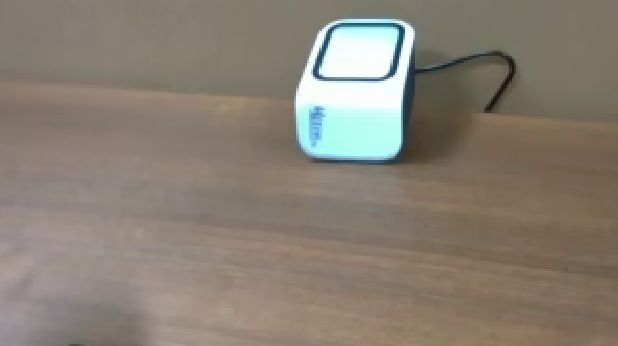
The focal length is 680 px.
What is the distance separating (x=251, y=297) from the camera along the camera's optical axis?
424 millimetres

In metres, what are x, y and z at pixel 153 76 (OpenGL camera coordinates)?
(-0.167, 0.109, -0.784)

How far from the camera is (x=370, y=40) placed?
0.586m

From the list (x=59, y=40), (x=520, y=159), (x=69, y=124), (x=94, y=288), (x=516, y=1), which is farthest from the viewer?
(x=59, y=40)

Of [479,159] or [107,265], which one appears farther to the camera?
[479,159]

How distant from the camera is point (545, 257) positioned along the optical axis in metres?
0.415

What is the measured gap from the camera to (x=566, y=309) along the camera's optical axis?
1.217 ft

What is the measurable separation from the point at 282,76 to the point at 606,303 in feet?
1.430

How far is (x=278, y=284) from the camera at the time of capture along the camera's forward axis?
1.412 ft

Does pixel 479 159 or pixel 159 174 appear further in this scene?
pixel 159 174

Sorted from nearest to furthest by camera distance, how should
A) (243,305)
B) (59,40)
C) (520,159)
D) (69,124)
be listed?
(243,305) < (520,159) < (69,124) < (59,40)

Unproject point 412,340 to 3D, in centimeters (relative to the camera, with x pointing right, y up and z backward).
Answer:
(5.7, -9.1, -36.8)

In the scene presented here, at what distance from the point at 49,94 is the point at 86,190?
25.6 cm

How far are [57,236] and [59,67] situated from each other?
36.8cm

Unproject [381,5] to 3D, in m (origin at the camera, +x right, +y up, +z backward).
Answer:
(0.070, 0.160, -0.637)

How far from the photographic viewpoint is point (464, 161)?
1.780 ft

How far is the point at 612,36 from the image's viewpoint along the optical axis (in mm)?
560

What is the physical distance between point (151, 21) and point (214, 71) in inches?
3.30

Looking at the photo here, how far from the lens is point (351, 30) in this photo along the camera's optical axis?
0.601 metres

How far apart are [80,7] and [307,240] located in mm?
455

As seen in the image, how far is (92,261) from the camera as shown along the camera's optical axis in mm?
482

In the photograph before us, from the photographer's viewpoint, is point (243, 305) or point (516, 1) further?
point (516, 1)

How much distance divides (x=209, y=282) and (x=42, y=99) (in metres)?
0.435
